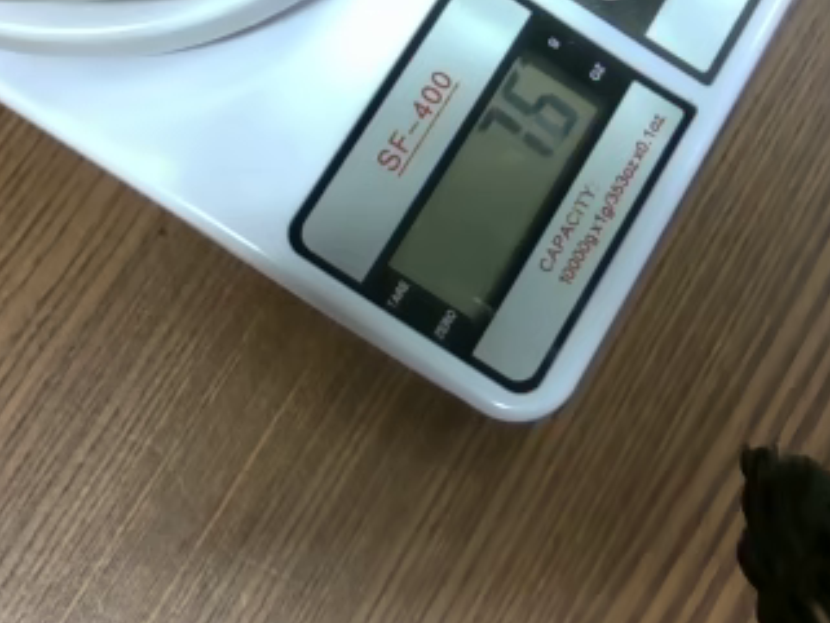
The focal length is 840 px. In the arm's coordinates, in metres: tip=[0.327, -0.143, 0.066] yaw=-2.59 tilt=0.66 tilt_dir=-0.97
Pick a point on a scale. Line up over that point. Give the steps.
Scale: at (577, 169)
Where the gripper would land: (379, 437)
Gap right in the picture ≈ 0.039 m
Gap up in the picture ≈ 0.052 m
Picture right, in the arm's axes = (cos(yaw), sin(yaw)) = (cos(-2.59), sin(-2.59)) = (-0.852, -0.524)
Picture up, in the arm's axes = (-sin(yaw), cos(yaw)) = (0.524, -0.852)
Move = gap right × picture right + gap up × picture up = 0.039 × (-0.852, -0.524) + 0.052 × (0.524, -0.852) = (-0.006, -0.065) m
Target = tip + move = (0.327, -0.143) + (-0.006, -0.065) = (0.321, -0.208) m
Distance to move = √((-0.006)² + (-0.065)²) = 0.065 m
Already lined up (within 0.02 m)? 0.065 ≥ 0.02, so no
